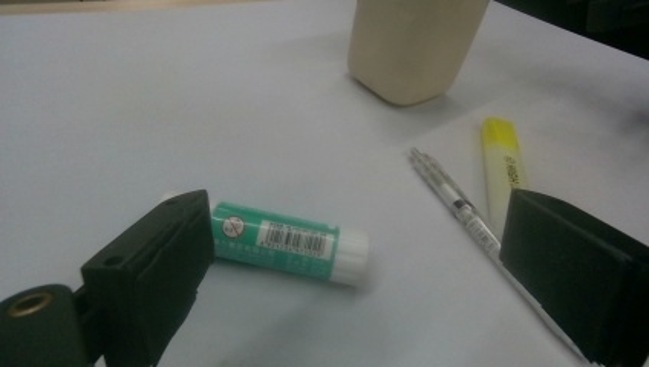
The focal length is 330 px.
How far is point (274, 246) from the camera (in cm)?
14.4
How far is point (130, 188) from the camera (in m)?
0.185
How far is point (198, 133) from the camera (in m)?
0.226
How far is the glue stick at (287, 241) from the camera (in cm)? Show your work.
Physical size ≈ 2.3 cm
Opposite edges: (282, 269), (293, 218)
Size in pixels = √((293 − 282)² + (269 − 218)²) = 52 px
Distance = focal length × physical size / size in pixels = 330 × 2.3 / 52 = 14.6 cm
